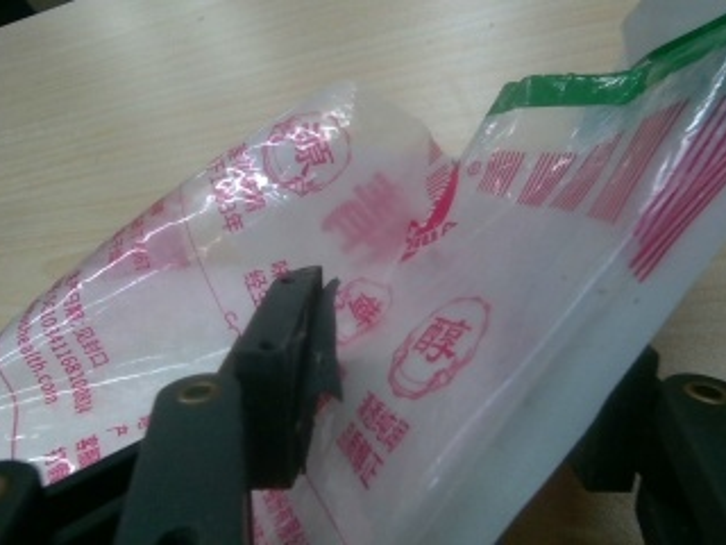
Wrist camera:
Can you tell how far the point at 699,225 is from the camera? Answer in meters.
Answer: Roughly 0.067 m from the viewpoint.
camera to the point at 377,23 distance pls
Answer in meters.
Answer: Close to 0.261 m.
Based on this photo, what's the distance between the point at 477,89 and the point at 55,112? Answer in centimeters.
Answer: Roughly 33.0 cm in a straight line.
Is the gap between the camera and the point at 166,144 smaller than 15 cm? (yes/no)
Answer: No
